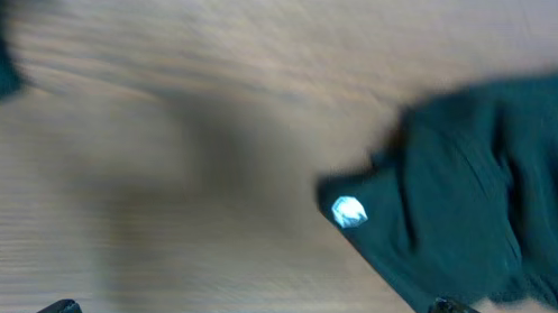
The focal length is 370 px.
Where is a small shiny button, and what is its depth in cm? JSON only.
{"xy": [349, 212], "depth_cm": 25.0}
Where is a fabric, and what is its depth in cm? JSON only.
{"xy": [484, 199], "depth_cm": 26.7}
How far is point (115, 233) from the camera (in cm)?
22.4
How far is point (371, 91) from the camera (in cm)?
29.4
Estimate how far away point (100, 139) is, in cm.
23.9
